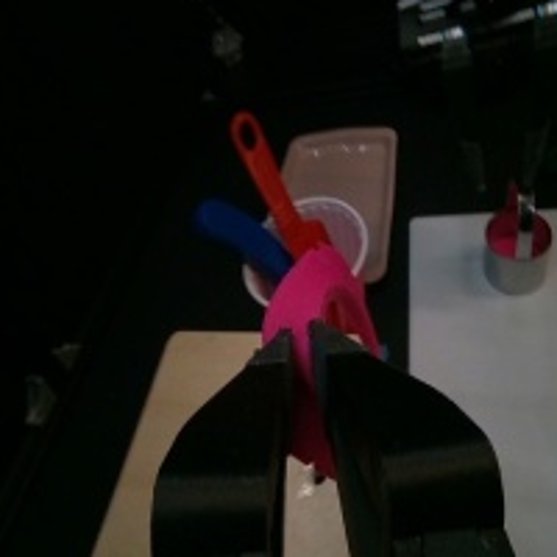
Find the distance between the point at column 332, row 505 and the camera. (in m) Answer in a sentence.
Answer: The camera sees the point at column 332, row 505 at a depth of 0.373 metres.
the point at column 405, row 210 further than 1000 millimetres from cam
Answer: no
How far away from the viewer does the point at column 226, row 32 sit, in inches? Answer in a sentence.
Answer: The camera sees the point at column 226, row 32 at a depth of 32.0 inches.
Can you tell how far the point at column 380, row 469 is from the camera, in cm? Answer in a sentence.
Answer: Along the camera's viewing axis, the point at column 380, row 469 is 7.5 centimetres out.
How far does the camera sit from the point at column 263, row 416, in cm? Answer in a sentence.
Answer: The point at column 263, row 416 lies at roughly 8.8 centimetres from the camera.
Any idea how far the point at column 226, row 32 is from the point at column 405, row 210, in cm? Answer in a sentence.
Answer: Going straight from the point at column 226, row 32 to the point at column 405, row 210 covers 47.3 centimetres.
